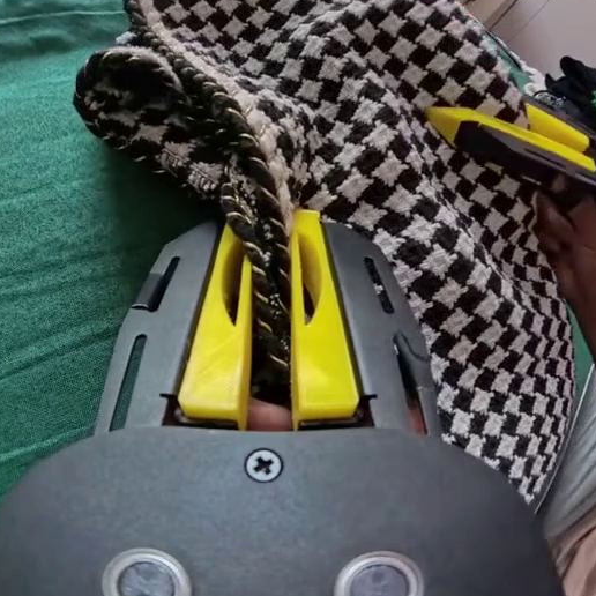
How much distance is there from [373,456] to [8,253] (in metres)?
0.212

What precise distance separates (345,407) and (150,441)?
41 millimetres

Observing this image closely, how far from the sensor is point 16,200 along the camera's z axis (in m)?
0.153

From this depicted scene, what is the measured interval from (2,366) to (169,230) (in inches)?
5.26

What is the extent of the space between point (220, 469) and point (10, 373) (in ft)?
0.546

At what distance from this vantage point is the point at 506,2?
4.978 ft

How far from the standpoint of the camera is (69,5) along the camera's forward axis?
7.10 inches

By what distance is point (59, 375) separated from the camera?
0.151 metres

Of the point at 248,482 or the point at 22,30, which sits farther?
the point at 22,30

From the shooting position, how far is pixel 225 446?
58mm

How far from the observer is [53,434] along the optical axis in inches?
5.65

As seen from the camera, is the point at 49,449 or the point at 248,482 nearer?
the point at 248,482

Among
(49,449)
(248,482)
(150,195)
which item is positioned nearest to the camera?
(248,482)

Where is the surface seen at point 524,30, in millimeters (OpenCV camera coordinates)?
(1858, -1893, 1573)

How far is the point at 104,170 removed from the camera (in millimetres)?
183

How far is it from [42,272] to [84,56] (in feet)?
0.707

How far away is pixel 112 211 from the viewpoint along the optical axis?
181 mm

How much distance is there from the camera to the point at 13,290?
5.76 inches

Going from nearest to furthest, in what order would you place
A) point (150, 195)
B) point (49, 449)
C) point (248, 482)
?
point (248, 482)
point (49, 449)
point (150, 195)

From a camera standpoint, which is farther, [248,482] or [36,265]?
[36,265]

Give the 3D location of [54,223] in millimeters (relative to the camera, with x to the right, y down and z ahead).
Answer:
(-150, -38, 163)

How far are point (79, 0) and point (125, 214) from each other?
0.263 meters

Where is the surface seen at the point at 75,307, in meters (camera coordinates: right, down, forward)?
(-0.126, 0.012, 0.162)
